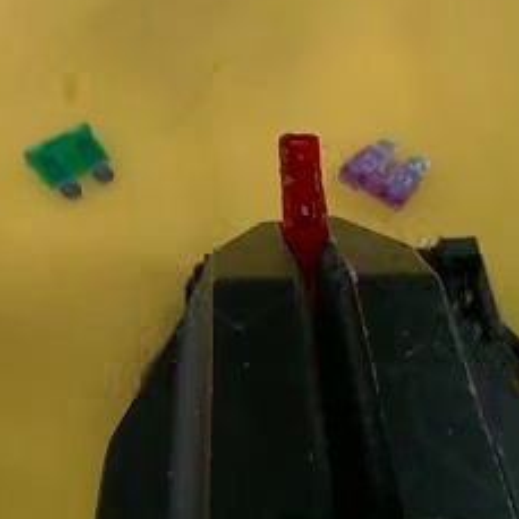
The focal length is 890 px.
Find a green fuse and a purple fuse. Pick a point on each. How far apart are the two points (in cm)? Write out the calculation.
Green fuse: pixel (73, 152), depth ≈ 22.9 cm
Purple fuse: pixel (361, 171), depth ≈ 22.4 cm
Difference in the image plane ≈ 7.3 cm
Depth difference = 22.9 − 22.4 = 0.5 cm
Distance = √(difference in the image plane² + depth difference²) = √(7.3² + 0.5²) = 7.3 cm
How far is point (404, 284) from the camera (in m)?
0.07
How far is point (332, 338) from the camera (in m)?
0.08
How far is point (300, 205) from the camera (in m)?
0.10
